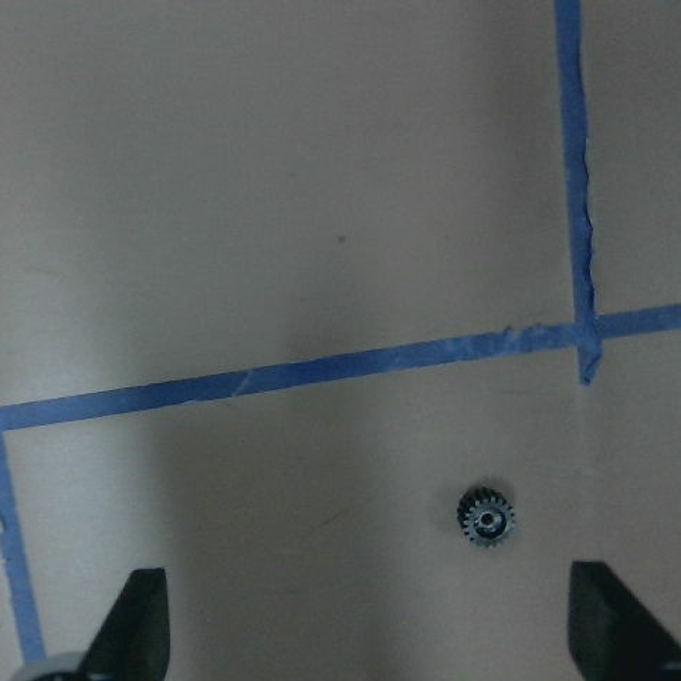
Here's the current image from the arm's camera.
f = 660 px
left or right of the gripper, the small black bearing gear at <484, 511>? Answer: right
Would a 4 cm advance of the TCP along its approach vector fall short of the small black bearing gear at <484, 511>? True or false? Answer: True
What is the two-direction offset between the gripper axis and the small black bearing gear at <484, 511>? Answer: Right by 5.6 cm / down by 2.3 cm
